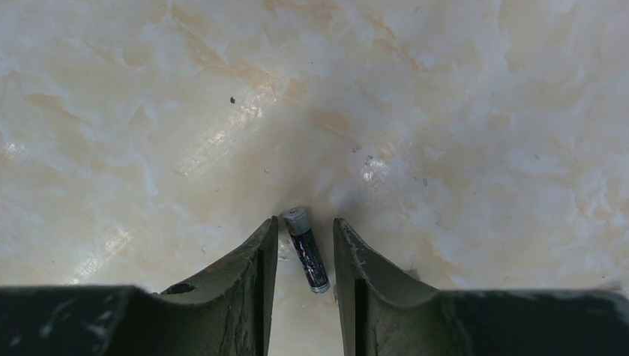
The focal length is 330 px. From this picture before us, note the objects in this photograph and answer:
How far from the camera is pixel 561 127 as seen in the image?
13.7 cm

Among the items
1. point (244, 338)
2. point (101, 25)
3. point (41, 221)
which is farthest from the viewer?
point (41, 221)

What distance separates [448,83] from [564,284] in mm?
121

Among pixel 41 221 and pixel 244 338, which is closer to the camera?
pixel 244 338

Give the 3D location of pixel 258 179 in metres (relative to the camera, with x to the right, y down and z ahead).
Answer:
(-0.025, 0.001, 0.144)

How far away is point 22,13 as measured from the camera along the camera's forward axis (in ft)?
0.405

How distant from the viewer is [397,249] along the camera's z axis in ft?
0.510

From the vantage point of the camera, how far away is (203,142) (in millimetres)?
139

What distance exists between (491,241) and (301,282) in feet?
0.309

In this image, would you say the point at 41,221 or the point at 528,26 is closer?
the point at 528,26

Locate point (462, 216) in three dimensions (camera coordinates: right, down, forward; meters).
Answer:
(0.069, 0.018, 0.150)

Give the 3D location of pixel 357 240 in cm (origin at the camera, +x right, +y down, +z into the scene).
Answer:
(1.5, 2.2, 11.4)

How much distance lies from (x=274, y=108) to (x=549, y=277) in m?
0.158

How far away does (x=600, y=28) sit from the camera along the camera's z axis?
0.125 m

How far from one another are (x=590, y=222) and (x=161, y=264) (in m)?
0.207

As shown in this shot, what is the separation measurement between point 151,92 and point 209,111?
0.96 inches

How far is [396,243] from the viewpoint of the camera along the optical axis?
0.507 feet

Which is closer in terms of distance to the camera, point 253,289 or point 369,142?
point 253,289

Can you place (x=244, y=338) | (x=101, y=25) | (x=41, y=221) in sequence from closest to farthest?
1. (x=244, y=338)
2. (x=101, y=25)
3. (x=41, y=221)

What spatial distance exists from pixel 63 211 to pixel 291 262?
10.9 cm

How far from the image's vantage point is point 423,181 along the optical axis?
0.145m

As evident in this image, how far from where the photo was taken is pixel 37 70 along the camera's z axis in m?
0.130

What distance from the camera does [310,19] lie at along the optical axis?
0.124 m
